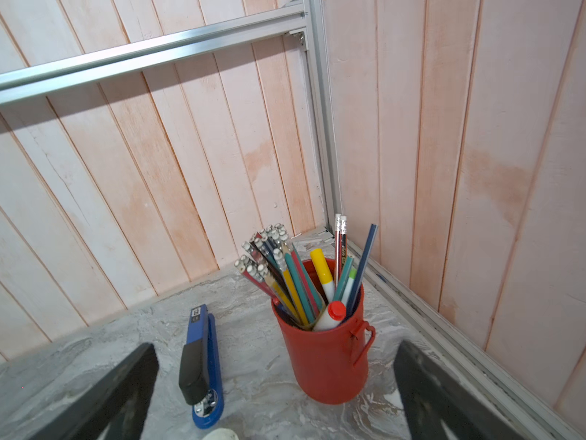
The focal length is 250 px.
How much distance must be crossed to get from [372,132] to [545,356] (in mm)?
306

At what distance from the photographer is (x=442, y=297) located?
0.354 meters

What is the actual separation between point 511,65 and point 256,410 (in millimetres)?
398

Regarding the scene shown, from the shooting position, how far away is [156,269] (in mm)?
475

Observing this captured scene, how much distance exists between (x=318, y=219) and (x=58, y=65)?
1.611 feet

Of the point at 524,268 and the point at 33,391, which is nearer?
the point at 524,268

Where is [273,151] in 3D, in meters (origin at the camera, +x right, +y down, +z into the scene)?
(-0.041, -0.125, 0.481)

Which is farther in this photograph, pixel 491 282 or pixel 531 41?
pixel 491 282

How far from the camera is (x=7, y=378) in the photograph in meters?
0.382

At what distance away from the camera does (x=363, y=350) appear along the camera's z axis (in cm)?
24.5

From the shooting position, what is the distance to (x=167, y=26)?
349 mm

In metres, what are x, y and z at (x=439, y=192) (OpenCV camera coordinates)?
(0.176, -0.031, 0.309)

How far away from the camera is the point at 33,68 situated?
0.939ft

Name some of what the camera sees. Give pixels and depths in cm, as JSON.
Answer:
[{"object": "red pencil cup", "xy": [325, 358], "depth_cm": 22.7}]

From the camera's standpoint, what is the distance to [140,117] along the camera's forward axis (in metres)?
0.378

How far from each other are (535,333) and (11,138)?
0.679 m

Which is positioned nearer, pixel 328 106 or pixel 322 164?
pixel 328 106

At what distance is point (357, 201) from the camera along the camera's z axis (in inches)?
18.97
